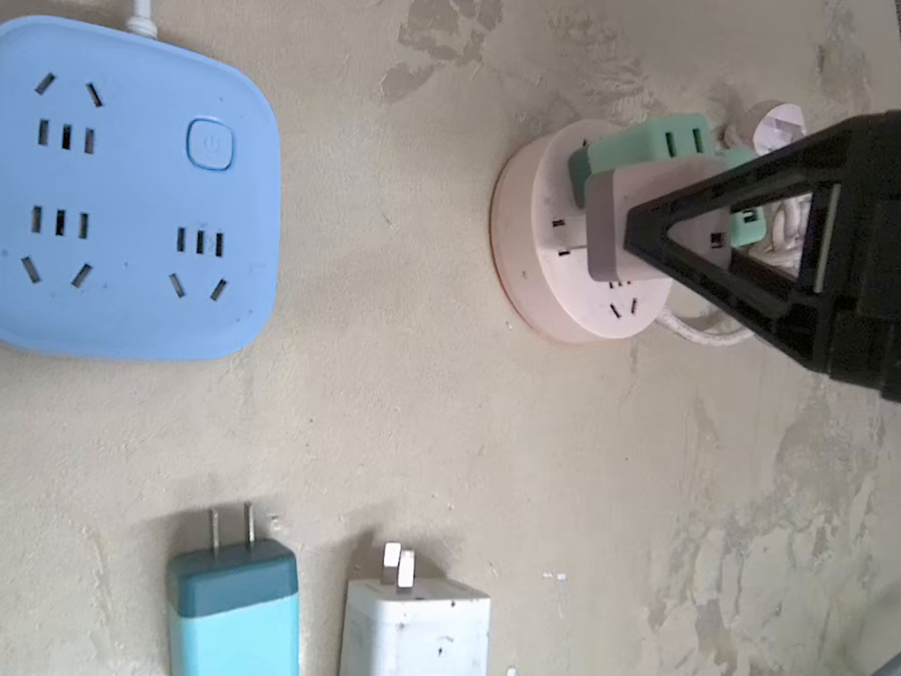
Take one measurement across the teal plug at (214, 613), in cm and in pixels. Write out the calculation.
Real size ≈ 4.2 cm
Edge pixels: (168, 615), (297, 611)
Size in pixels = sqrt((297 - 168)^2 + (615 - 611)^2) = 129 px
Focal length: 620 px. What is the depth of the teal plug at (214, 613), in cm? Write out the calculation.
Depth = focal length * real size / size in pixels = 620 * 4.2 / 129 = 20.2 cm
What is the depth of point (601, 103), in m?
0.326
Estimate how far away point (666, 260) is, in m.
0.223
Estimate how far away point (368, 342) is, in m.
0.256
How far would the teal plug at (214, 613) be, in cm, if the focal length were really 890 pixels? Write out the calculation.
Depth = focal length * real size / size in pixels = 890 * 4.2 / 129 = 29.0 cm
